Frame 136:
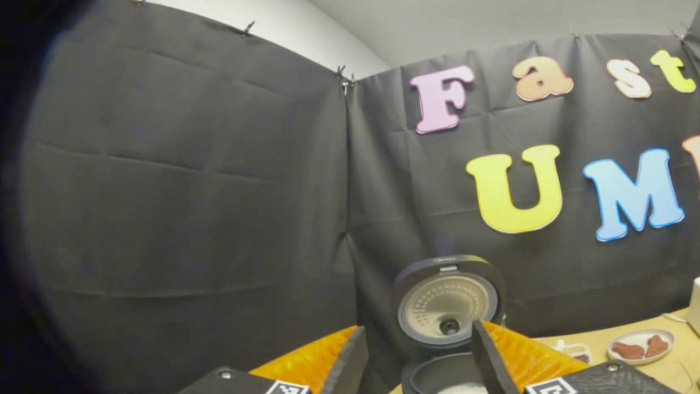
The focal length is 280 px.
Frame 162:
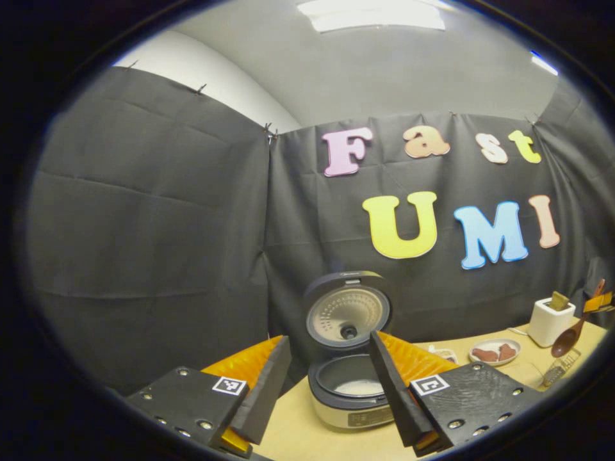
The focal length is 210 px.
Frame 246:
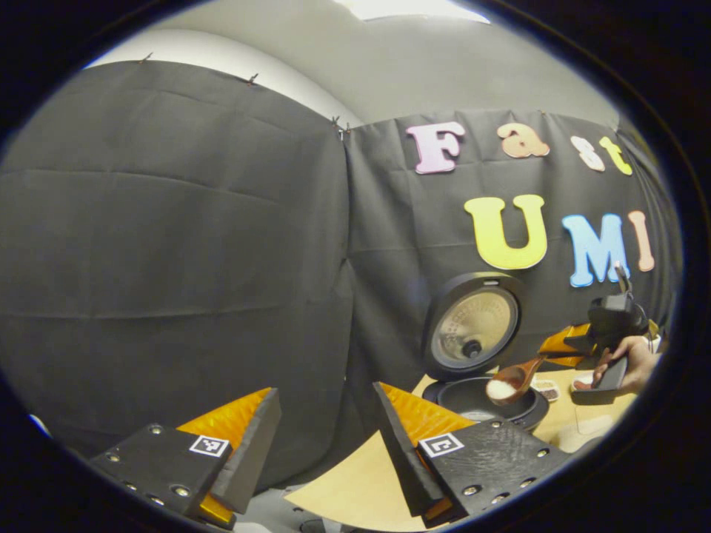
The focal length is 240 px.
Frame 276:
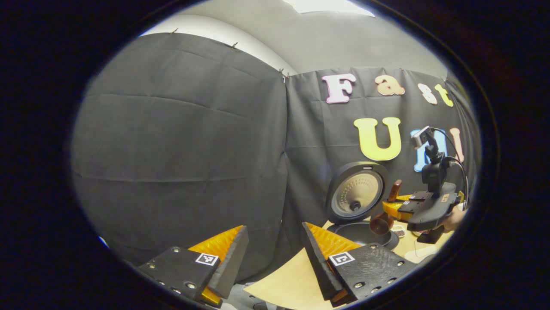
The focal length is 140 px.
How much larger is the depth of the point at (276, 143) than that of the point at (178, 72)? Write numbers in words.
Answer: sixty centimetres
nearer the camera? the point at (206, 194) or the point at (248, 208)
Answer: the point at (206, 194)
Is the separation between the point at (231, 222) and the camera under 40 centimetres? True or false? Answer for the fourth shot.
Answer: false
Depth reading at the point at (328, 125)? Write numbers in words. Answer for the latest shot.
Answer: ninety-nine centimetres
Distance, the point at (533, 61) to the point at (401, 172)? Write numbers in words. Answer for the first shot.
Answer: eighty-seven centimetres
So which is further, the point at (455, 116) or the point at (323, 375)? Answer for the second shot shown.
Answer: the point at (455, 116)
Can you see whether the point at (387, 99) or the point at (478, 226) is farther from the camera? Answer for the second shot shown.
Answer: the point at (387, 99)
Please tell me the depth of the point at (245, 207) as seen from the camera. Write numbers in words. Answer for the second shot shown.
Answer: one hundred ten centimetres
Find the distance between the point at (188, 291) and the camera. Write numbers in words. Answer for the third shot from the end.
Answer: seventy-one centimetres
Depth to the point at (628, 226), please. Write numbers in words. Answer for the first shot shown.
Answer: fifty-four centimetres
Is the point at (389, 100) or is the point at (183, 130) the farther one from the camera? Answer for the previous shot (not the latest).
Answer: the point at (389, 100)
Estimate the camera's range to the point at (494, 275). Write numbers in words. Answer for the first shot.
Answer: forty-seven centimetres
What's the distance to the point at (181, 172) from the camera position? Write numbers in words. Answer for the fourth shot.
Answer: fifty-three centimetres
